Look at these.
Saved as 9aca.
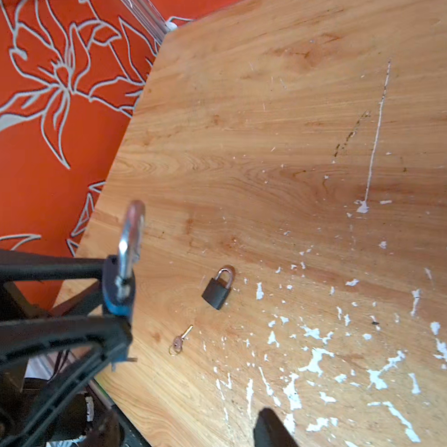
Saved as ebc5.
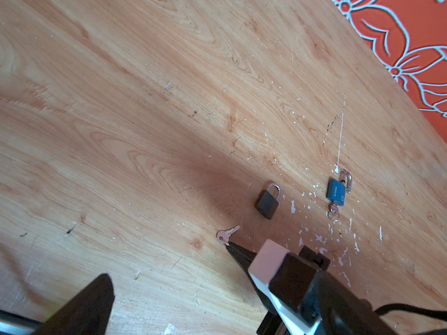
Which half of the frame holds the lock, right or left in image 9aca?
left
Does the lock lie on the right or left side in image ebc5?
right
